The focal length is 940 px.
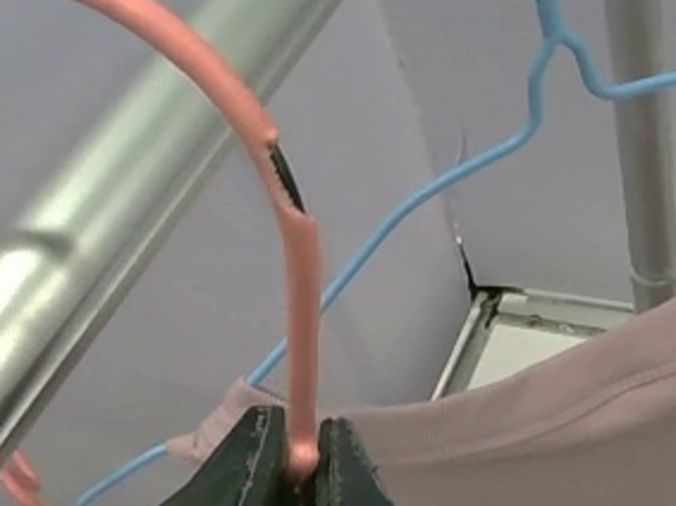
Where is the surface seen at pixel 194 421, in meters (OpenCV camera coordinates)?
(-0.078, 0.092, 0.509)

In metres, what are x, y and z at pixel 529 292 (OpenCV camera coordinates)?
(0.166, 0.035, 0.819)

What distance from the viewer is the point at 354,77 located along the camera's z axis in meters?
0.61

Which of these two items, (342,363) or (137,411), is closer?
(137,411)

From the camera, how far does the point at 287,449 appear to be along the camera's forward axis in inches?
4.88

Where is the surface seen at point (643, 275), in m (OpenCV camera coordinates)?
(0.146, 0.011, 0.450)

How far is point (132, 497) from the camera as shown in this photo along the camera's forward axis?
471 mm

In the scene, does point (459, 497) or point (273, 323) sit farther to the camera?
point (273, 323)

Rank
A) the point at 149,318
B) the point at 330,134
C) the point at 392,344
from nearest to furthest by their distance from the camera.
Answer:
1. the point at 149,318
2. the point at 330,134
3. the point at 392,344

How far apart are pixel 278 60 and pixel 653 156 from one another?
0.28 meters

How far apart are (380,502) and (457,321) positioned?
0.72 meters

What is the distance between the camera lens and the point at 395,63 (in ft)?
2.16

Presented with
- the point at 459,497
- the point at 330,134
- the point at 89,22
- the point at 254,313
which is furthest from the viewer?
the point at 330,134

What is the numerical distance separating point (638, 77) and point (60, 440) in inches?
11.50

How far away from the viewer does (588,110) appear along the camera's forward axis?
2.094 ft

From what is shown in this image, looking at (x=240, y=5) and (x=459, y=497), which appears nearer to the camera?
(x=240, y=5)

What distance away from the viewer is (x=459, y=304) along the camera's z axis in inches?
32.03

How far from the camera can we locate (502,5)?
600 mm

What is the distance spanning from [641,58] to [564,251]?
0.42 metres

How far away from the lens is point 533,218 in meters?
0.74

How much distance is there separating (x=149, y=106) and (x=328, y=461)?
0.06 m

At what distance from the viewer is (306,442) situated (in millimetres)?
125

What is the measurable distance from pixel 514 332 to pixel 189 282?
1.228 feet
